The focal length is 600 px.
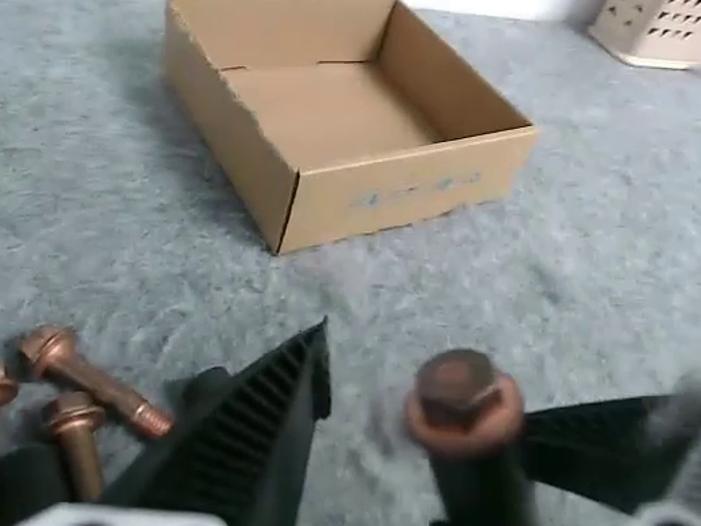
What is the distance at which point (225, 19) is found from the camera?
323 millimetres

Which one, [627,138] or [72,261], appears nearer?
[72,261]

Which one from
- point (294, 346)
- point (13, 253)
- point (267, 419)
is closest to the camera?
point (267, 419)

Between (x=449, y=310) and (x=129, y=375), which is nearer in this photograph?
(x=129, y=375)

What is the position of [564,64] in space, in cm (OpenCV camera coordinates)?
(15.3, -14.1, 42.1)

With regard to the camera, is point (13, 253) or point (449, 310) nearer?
point (13, 253)

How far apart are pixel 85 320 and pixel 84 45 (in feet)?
0.538

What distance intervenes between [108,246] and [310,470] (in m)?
0.114

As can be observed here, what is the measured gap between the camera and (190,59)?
26.2 cm

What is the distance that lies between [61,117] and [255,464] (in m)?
0.230

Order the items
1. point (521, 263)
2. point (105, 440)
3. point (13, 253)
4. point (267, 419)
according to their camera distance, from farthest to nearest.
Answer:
point (521, 263) > point (13, 253) > point (105, 440) > point (267, 419)

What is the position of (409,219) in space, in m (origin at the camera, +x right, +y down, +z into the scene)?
(0.028, -0.020, 0.281)

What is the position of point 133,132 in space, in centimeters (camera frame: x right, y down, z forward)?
(-9.8, -5.9, 27.3)

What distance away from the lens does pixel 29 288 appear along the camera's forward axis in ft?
0.698

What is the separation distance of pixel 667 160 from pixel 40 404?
1.199 ft

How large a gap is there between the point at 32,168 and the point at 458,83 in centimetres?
21.6

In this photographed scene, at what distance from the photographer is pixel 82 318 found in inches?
8.31

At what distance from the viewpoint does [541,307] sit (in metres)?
0.271

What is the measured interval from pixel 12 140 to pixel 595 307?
0.267 meters

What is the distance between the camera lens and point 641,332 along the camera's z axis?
0.911 ft

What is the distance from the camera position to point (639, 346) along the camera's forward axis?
0.892 feet

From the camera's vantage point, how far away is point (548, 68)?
0.412m

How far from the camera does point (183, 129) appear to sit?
28.3cm
